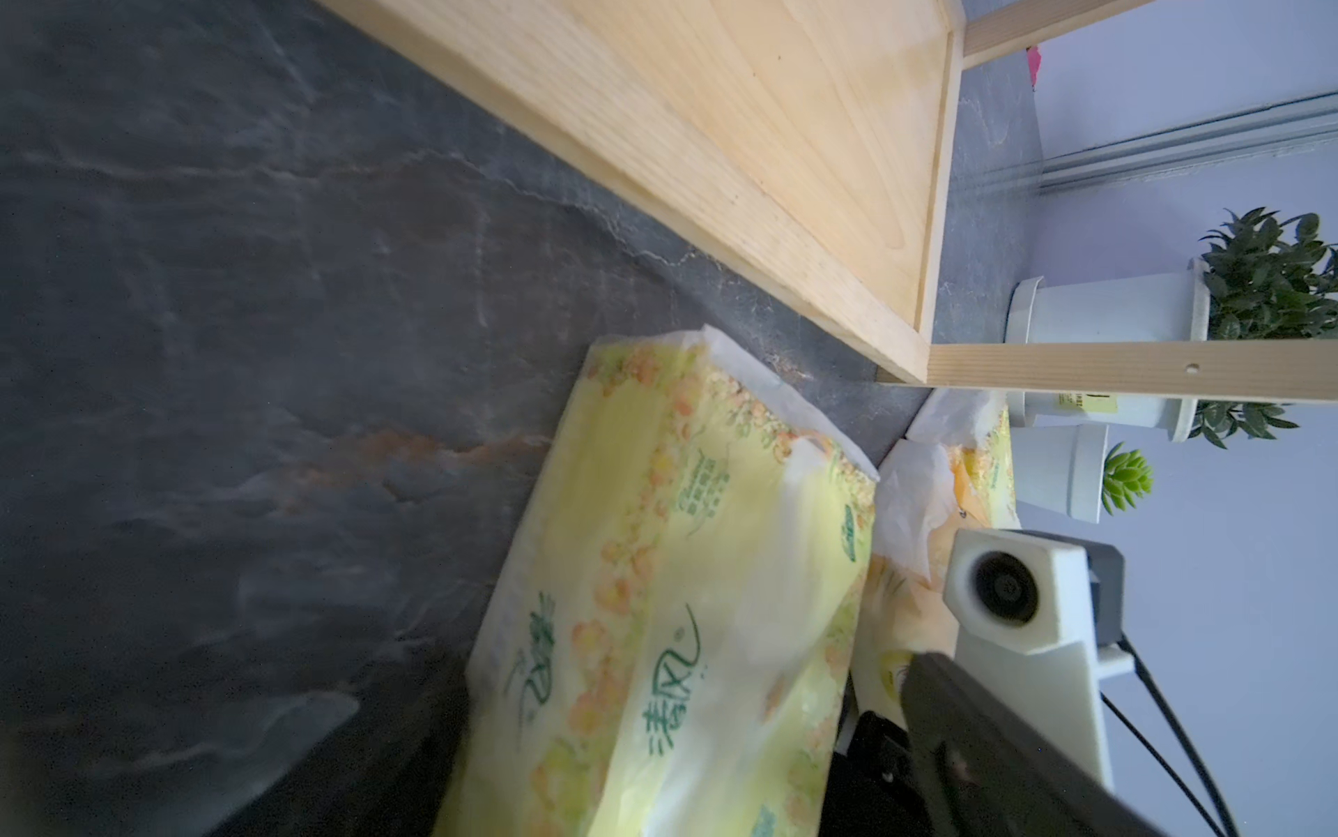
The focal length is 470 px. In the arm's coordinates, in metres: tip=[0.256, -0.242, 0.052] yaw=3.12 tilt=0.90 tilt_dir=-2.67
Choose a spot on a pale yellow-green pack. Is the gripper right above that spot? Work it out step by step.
Pale yellow-green pack: at (673, 616)
Where the gripper would land: (566, 614)
Gap right in the image ≈ -0.007 m, ignoring height (the point only appears right of the landing spot because of the viewpoint)
Gap up in the image ≈ 0.017 m
Image right, in the arm's axes = (cos(yaw), sin(yaw)) = (cos(3.12), sin(3.12)) = (-1.000, 0.022)
Image up, in the arm's axes = (-sin(yaw), cos(yaw)) = (-0.022, -1.000)
Move = gap right * image right + gap up * image up = -0.007 * (-1.000, 0.022) + 0.017 * (-0.022, -1.000) = (0.007, -0.017) m
New position = tip + move = (0.256, -0.242) + (0.007, -0.017) = (0.263, -0.259) m
Length of the move = sqrt(0.007^2 + (-0.017)^2) = 0.018 m
Lined up (within 0.02 m)? 0.018 < 0.02, so yes
